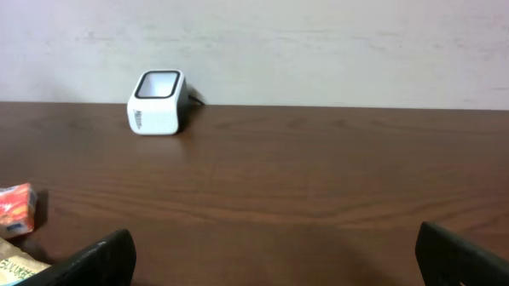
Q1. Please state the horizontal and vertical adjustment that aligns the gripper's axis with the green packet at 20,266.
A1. left by 19.8 cm, down by 10.1 cm

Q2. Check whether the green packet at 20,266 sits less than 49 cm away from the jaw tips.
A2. yep

